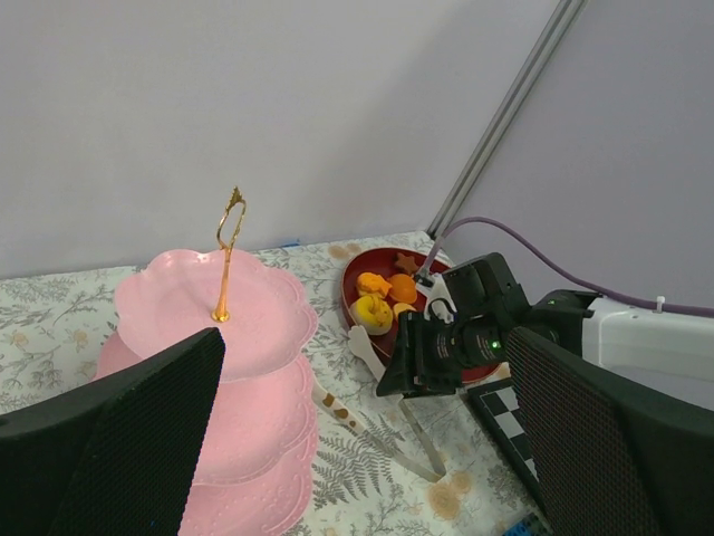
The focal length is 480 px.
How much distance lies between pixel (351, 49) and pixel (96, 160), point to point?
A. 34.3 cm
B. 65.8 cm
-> A
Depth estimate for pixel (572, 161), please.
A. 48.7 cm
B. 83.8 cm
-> B
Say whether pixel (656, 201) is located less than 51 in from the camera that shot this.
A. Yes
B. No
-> A
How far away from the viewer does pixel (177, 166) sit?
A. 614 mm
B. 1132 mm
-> A
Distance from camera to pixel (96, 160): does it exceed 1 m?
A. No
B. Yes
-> A
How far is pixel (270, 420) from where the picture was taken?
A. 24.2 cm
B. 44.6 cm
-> B
